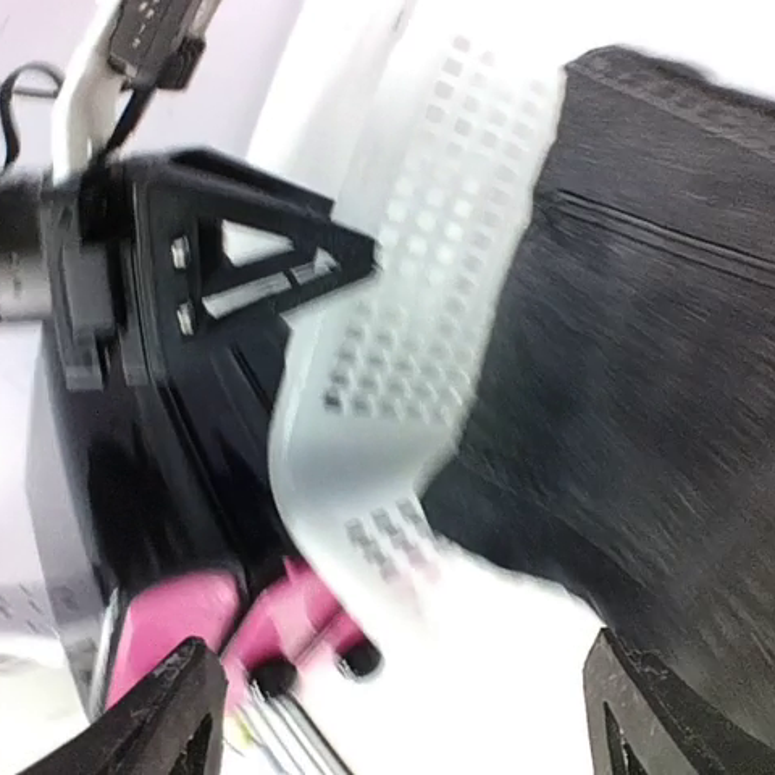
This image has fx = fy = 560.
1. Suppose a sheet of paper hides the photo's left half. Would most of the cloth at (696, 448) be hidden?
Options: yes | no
no
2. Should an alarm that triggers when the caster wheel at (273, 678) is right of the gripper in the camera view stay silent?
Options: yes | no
yes
